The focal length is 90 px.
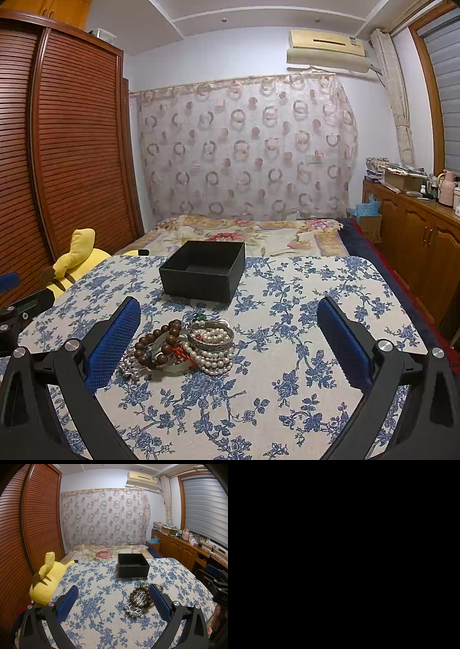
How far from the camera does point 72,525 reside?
190.4cm

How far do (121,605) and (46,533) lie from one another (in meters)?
1.062

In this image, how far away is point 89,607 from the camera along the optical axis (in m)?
0.235

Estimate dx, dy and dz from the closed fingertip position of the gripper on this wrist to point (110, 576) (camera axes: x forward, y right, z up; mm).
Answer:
(245, -17, -32)

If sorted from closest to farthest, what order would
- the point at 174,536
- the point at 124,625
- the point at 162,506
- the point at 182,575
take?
the point at 124,625
the point at 182,575
the point at 174,536
the point at 162,506

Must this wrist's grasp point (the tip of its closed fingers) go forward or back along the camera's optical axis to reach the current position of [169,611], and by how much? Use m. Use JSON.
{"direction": "back", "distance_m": 0.075}

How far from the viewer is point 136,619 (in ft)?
0.642

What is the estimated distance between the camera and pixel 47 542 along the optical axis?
31.58 inches

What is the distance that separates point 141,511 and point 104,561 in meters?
2.064

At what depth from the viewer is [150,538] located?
2327 millimetres

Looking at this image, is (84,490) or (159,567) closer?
(159,567)

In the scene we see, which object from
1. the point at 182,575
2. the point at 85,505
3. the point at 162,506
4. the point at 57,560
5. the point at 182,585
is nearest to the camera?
the point at 182,585

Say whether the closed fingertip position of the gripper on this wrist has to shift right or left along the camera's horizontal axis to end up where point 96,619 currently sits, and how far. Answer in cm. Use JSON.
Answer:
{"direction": "left", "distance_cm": 4.7}

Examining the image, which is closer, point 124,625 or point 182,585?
point 124,625

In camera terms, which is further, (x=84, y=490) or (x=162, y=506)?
(x=162, y=506)

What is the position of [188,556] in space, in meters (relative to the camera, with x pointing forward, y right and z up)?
(1.058, 1.241, 0.071)

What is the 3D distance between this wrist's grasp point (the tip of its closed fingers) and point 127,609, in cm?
14.9

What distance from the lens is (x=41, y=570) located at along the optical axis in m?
0.414

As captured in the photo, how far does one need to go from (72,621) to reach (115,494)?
92.40 inches

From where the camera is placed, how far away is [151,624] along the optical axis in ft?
0.572

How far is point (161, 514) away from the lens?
1998 millimetres

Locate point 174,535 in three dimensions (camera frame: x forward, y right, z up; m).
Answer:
(1.480, 1.274, 0.526)

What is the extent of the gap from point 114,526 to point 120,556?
71.87 inches

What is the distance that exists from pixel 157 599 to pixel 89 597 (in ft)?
0.798

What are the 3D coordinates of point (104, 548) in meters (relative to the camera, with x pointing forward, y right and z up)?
(1.478, -0.160, 0.213)

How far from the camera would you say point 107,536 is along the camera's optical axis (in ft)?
7.093

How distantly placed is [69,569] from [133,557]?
0.342 meters
